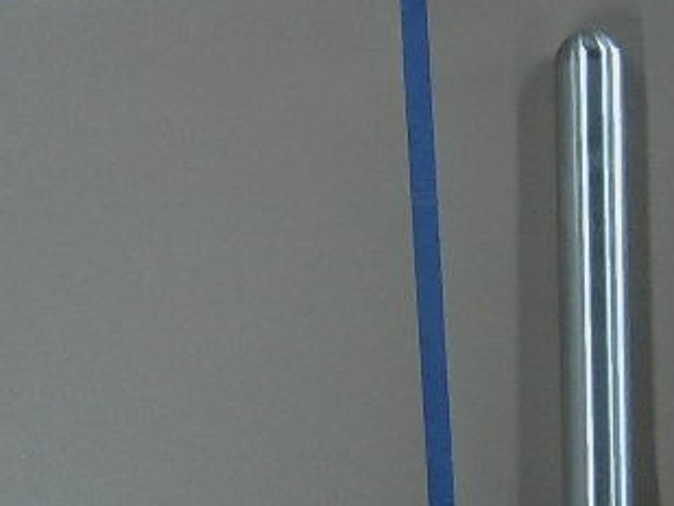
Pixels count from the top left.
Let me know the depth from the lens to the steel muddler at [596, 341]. Approximately 37.0 centimeters
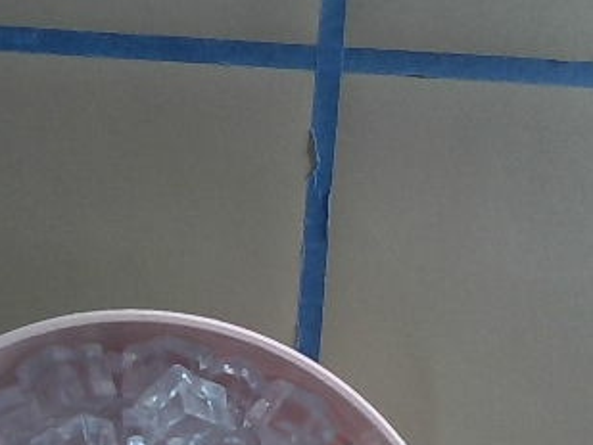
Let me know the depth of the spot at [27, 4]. Approximately 35.7 centimeters
